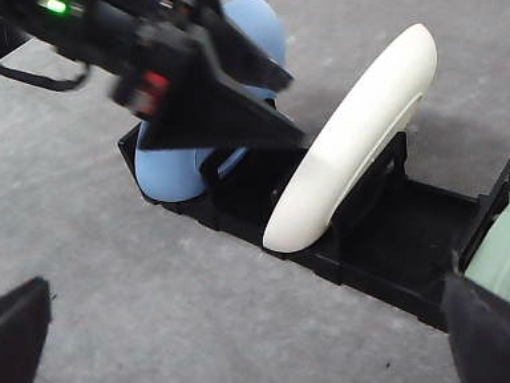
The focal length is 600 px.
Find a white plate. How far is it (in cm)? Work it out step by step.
Location: (379, 105)
Edge pixels: (270, 248), (432, 37)
Size in pixels = sqrt((432 - 270)^2 + (248 - 37)^2) = 266 px
Physical size: about 17.4 cm
Depth = focal length * physical size / size in pixels = 600 * 17.4 / 266 = 39.2 cm
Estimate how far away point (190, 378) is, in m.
0.449
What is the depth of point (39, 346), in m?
0.117
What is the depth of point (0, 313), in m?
0.105
